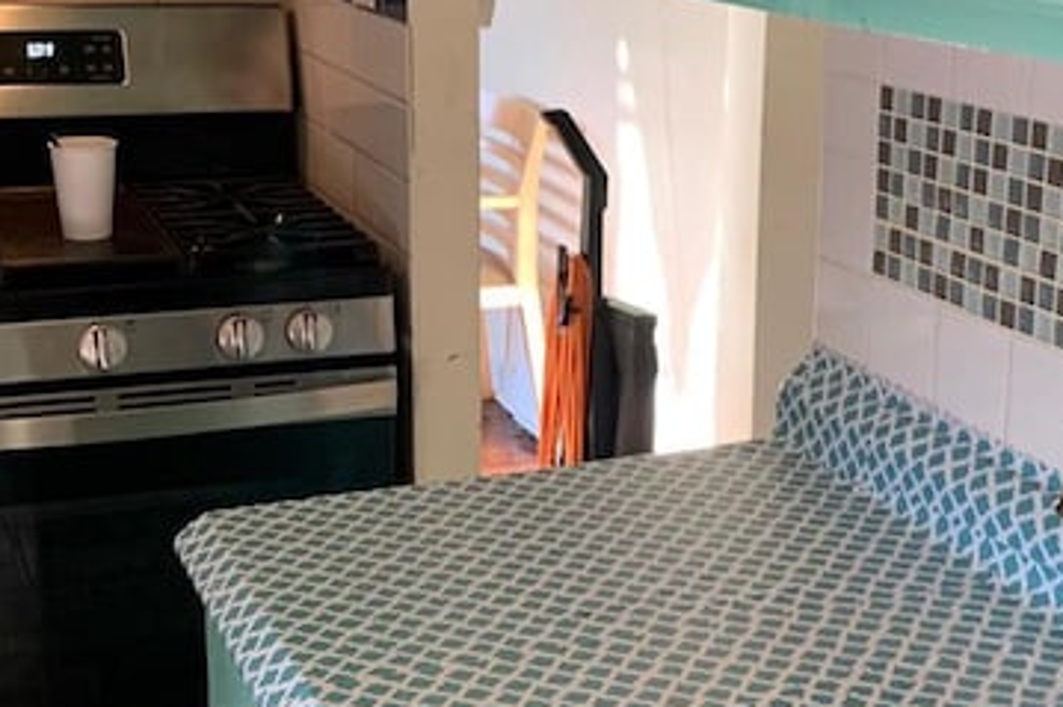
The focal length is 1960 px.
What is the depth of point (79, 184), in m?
2.66
